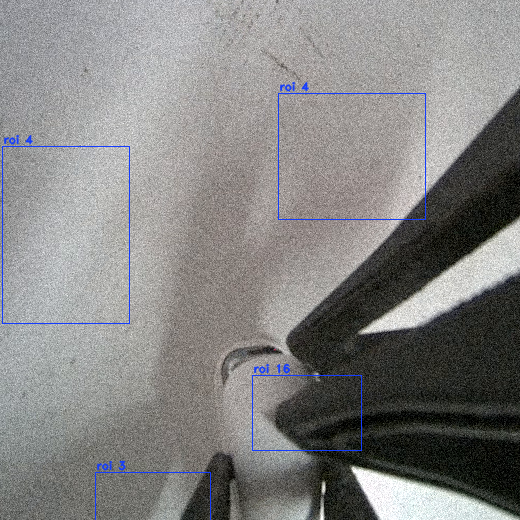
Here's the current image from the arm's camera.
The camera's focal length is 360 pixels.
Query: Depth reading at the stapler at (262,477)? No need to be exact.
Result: about 3 inches
